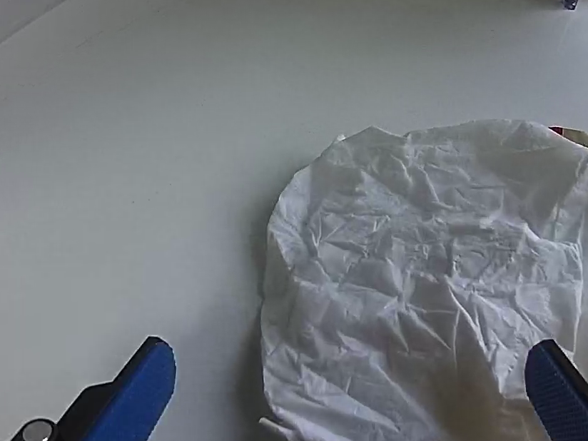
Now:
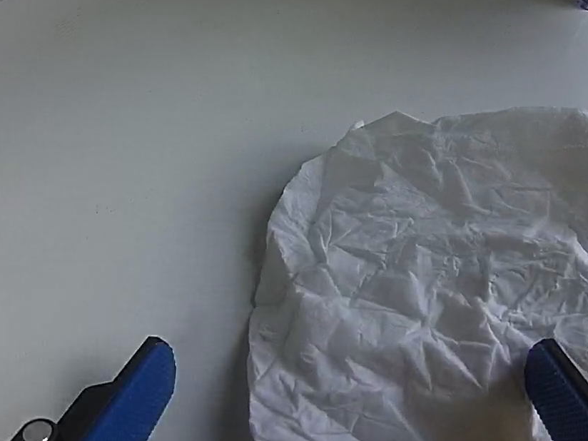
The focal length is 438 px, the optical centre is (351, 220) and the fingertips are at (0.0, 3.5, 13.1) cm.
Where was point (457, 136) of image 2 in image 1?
[424, 147]
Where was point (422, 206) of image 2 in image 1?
[396, 205]
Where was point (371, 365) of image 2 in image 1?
[357, 335]
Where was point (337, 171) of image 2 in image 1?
[324, 179]
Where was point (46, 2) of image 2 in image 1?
[72, 22]
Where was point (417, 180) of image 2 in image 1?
[391, 184]
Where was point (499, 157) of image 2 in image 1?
[460, 162]
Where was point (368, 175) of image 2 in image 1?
[350, 181]
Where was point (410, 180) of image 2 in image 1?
[385, 184]
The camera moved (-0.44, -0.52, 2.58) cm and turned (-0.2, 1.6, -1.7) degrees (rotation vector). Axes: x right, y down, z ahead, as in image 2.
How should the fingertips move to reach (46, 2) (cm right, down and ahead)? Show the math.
Match in image 1: (72, 22)
Lens distortion: too large to triangulate
Depth by eye: about 19.4 cm
Right of the camera: about -18.6 cm
Down from the camera: about -13.3 cm
From the fingertips = (right, down, depth) - fingertips = (-18.6, -13.3, 19.4) - (0.0, 3.5, 13.1) = (-18.6, -16.8, 6.3) cm
Is that point where the fingertips would close? no
